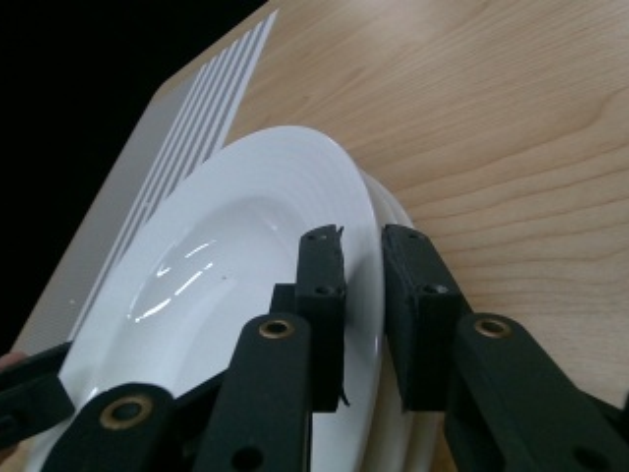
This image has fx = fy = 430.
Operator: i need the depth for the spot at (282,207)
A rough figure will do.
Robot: The depth is 18 centimeters.
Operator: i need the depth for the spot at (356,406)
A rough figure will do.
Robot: The depth is 8 centimeters.
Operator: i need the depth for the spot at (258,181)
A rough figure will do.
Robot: The depth is 19 centimeters.
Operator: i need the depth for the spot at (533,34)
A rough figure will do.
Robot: The depth is 19 centimeters.
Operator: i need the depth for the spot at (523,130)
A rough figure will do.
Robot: The depth is 17 centimeters.
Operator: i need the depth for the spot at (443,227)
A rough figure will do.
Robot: The depth is 17 centimeters.
